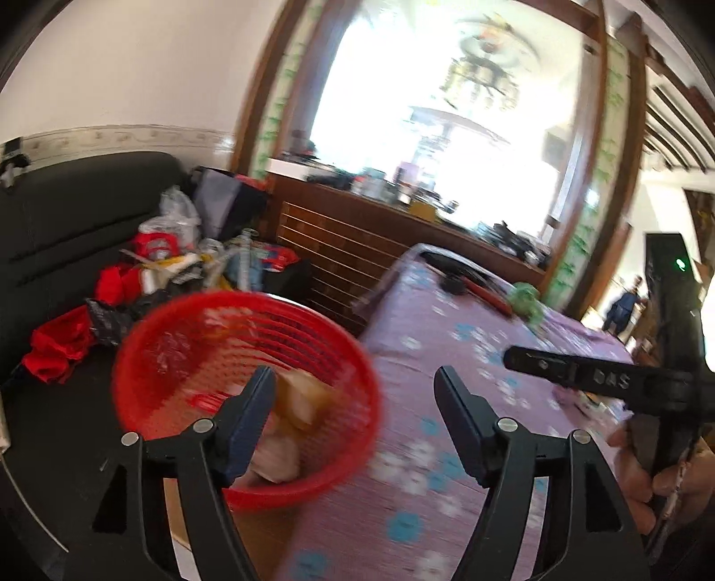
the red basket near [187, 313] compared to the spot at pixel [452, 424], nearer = the spot at pixel [452, 424]
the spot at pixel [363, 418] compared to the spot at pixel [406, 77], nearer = the spot at pixel [363, 418]
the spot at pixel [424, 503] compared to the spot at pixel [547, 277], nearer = the spot at pixel [424, 503]
